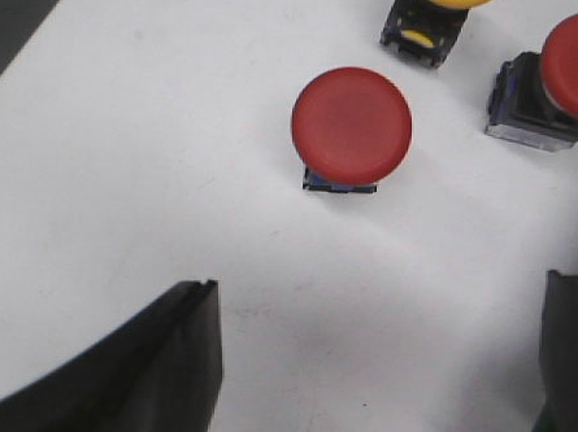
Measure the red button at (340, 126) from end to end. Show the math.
Real span ≈ 3.7 cm
Edges: (291, 126), (411, 126)
Span in the image = 411 - 291 = 120 px
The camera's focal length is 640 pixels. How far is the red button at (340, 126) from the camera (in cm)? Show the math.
Depth = focal length × real span / span in the image = 640 × 3.7 / 120 = 19.7 cm
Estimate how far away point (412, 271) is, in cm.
26.9
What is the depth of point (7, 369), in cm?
24.5
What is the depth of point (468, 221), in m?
0.274
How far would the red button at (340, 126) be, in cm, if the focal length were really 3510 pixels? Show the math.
Depth = focal length × real span / span in the image = 3510 × 3.7 / 120 = 108.2 cm
